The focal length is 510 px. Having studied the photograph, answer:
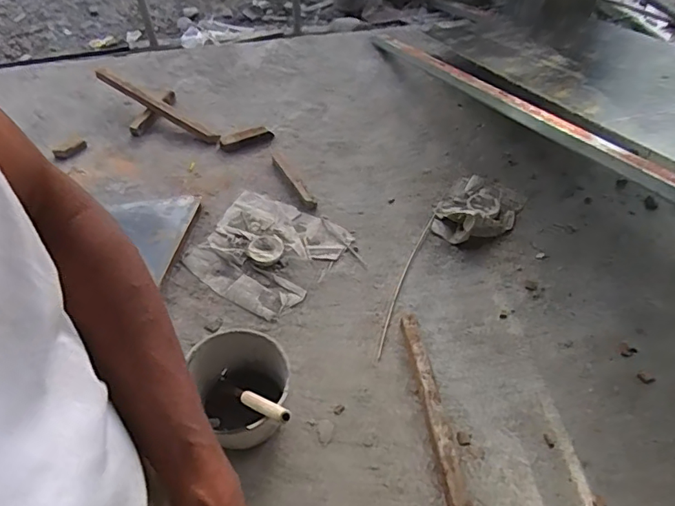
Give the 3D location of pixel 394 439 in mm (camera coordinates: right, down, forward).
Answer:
(154, 496, 1352)

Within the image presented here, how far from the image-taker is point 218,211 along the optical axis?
6.019 ft

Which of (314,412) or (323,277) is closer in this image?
(314,412)

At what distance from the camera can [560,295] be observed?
167.9cm

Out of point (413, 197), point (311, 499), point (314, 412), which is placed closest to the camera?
point (311, 499)

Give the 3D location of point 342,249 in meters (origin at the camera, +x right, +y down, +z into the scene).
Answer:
(0.019, -0.013, 1.760)

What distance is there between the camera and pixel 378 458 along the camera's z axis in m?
1.318

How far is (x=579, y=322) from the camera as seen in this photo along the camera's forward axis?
161.2 cm

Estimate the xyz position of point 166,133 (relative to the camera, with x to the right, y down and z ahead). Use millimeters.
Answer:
(-685, -481, 2058)

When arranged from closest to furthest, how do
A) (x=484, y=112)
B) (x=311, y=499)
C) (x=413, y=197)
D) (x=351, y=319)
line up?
(x=311, y=499), (x=351, y=319), (x=413, y=197), (x=484, y=112)

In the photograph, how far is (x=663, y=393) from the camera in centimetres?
144.7

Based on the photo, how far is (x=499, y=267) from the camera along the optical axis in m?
1.756

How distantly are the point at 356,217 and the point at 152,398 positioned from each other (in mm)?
1559

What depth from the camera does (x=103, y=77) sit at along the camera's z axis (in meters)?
2.130

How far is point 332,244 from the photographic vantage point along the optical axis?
1773mm

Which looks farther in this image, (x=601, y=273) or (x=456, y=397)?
(x=601, y=273)

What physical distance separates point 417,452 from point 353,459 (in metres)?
0.169

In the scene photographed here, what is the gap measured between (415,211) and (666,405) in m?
1.003

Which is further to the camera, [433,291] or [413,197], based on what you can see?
[413,197]

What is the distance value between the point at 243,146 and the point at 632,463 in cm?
169.7

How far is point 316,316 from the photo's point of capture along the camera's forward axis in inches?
62.45

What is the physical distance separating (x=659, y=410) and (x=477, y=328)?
0.549 metres

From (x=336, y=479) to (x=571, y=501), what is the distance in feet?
1.921
